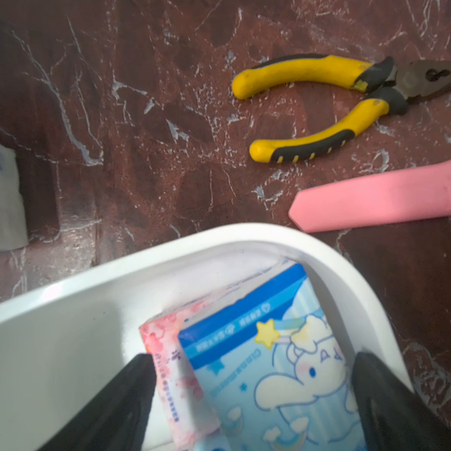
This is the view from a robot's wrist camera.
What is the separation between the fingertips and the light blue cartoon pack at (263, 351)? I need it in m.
0.010
